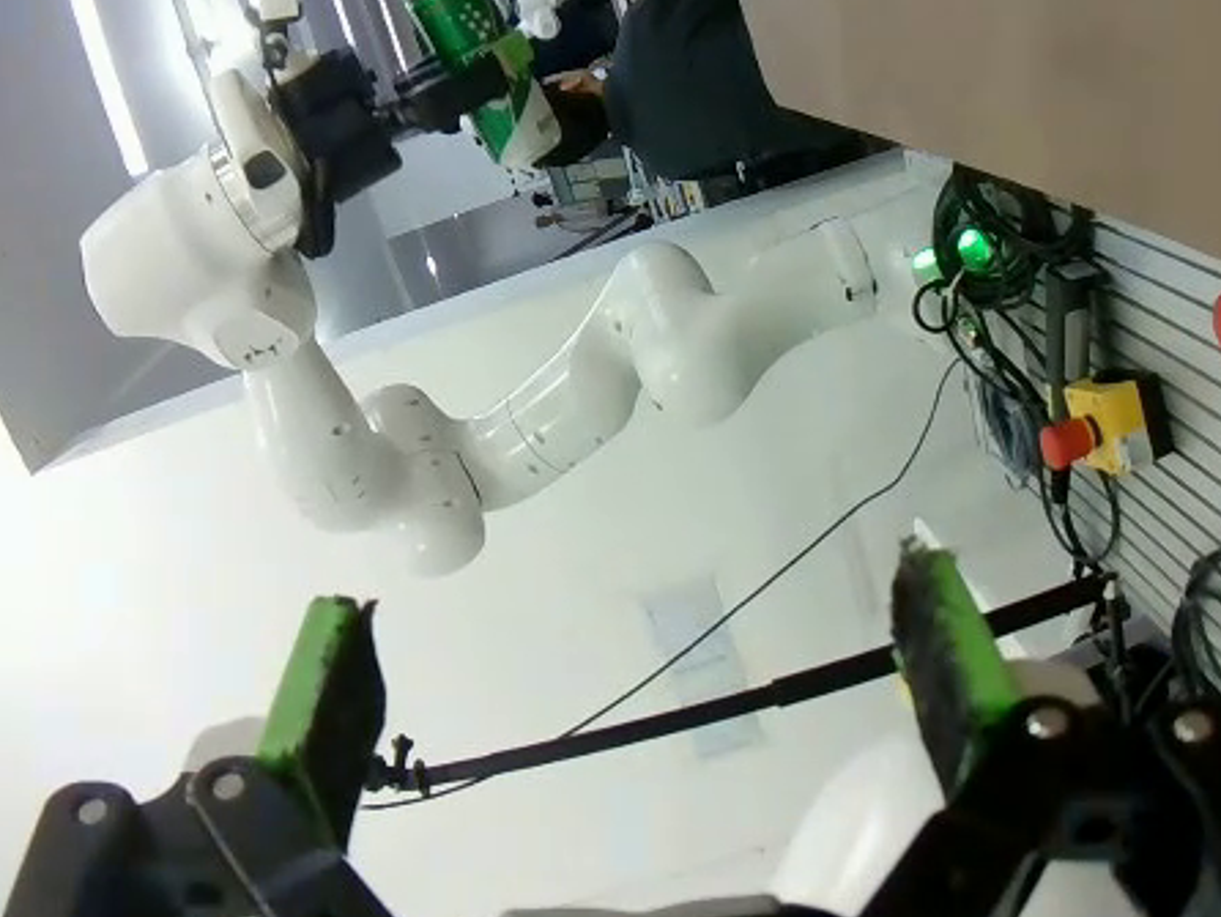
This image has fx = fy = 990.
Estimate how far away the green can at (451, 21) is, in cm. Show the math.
Real size ~ 5.0 cm
Edge pixels: (423, 35), (492, 1)
Size in pixels = sqrt((492 - 423)**2 + (35 - 1)**2) = 77 px
Depth = focal length * real size / size in pixels = 990 * 5.0 / 77 = 64.3 cm
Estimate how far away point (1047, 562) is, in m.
2.21
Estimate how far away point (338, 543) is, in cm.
210.2
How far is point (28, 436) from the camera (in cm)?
205.0
